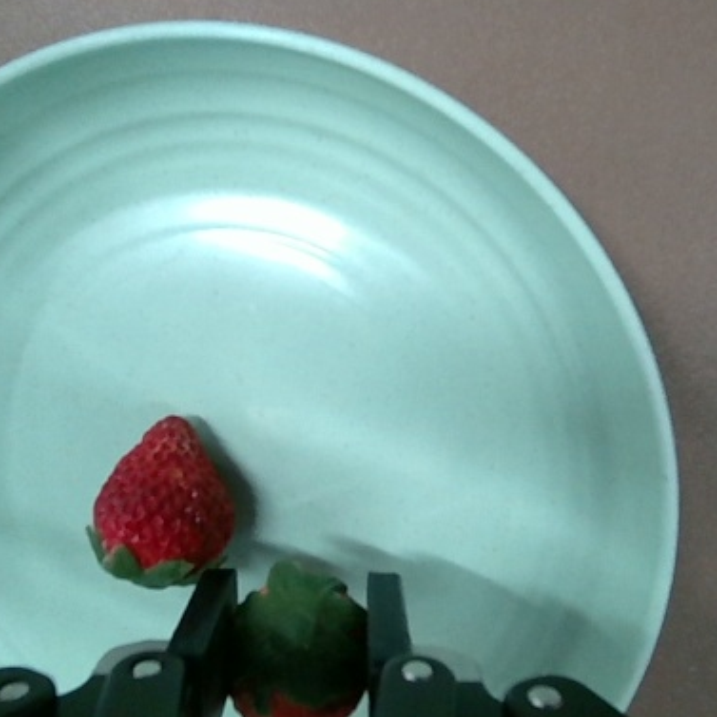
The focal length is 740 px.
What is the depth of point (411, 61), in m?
0.16
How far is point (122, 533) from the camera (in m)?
0.16
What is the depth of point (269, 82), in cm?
15.1
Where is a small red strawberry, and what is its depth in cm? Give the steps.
Pixel: (164, 512)
Edges: (94, 549), (220, 474)
Apparent size = √((220 - 94)² + (549 - 474)²) = 147 px
Actual size ≈ 3.1 cm
Depth = focal length × actual size / apparent size = 740 × 3.1 / 147 = 15.6 cm
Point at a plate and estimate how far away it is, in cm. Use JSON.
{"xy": [240, 227], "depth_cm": 16.9}
